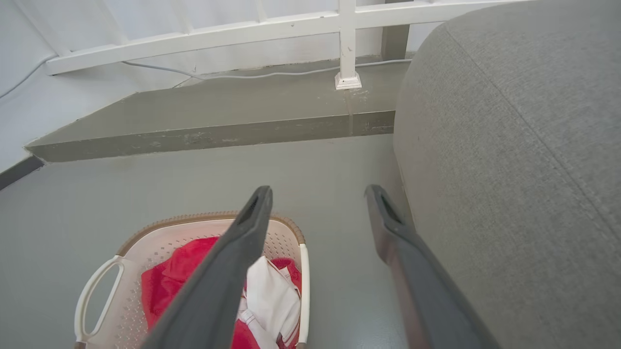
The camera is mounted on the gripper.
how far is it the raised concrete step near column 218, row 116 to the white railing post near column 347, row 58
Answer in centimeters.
38.9 centimeters.
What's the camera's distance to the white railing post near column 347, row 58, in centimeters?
63.3 centimeters.
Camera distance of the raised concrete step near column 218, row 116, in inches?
26.5 inches.
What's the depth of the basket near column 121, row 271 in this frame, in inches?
13.8 inches.
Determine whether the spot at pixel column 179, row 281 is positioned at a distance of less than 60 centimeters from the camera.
Yes.
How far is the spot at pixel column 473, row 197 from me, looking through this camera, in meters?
0.207 meters.
